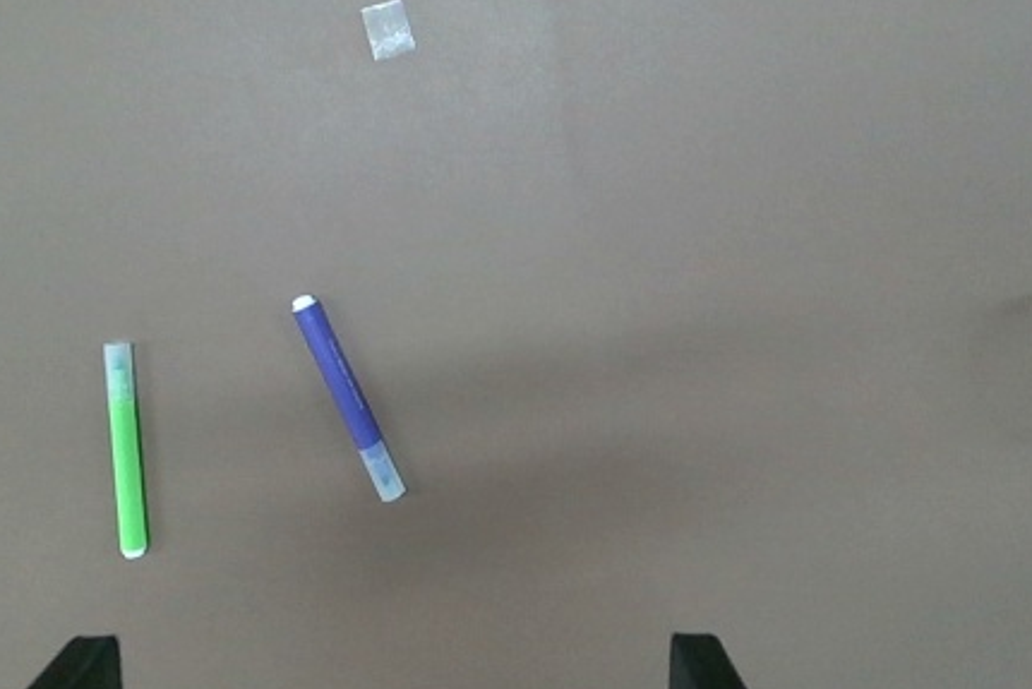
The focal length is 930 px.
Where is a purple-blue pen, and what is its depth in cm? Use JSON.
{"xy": [313, 320], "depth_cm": 54.5}
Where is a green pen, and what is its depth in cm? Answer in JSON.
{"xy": [116, 354], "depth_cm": 55.2}
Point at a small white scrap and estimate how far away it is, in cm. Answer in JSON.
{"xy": [387, 25], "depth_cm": 52.9}
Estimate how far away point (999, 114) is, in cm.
53.0
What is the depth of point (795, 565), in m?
0.566
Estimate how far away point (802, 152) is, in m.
0.534
